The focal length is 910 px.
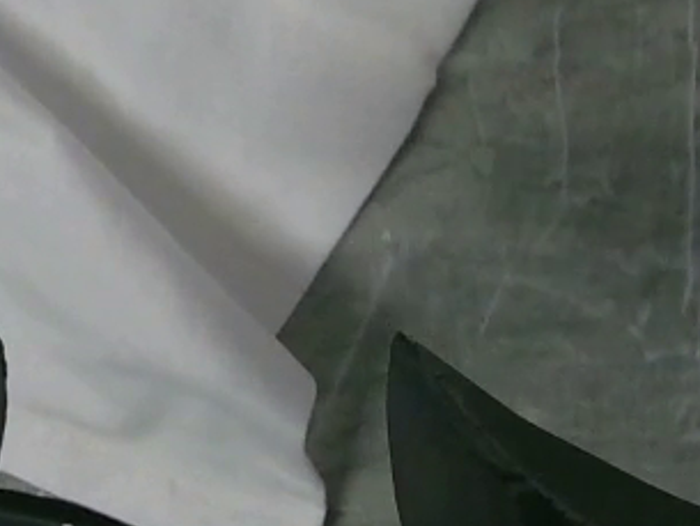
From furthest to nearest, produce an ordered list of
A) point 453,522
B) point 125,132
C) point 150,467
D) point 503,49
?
1. point 150,467
2. point 125,132
3. point 503,49
4. point 453,522

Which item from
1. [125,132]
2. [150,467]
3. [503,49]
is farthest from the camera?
[150,467]

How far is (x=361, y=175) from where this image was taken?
0.638 feet

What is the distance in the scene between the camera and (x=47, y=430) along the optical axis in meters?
0.252

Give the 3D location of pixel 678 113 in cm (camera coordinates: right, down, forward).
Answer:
(6.0, -2.8, 17.6)

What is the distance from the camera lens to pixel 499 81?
0.594ft

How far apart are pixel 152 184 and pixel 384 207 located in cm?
5.5

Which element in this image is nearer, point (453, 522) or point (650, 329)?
point (453, 522)

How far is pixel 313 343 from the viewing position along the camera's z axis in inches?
8.52

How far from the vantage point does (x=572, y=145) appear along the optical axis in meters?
0.183

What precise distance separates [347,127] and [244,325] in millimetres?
57

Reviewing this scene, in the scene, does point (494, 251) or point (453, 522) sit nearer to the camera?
point (453, 522)

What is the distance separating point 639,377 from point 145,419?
0.123 m

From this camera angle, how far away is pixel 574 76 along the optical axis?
17.7 centimetres

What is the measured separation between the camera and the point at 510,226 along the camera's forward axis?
19.3cm

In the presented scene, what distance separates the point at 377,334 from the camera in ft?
0.693

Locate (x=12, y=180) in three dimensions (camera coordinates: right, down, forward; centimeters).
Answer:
(-8.6, -2.1, 22.0)

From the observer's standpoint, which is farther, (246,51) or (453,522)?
(246,51)

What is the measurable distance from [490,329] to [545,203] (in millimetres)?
32

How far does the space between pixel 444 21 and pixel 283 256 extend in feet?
0.207

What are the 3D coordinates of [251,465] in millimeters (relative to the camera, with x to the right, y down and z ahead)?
(-26, 53, 237)

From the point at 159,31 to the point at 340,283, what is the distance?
70 millimetres

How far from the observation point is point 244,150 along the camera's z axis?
0.199m
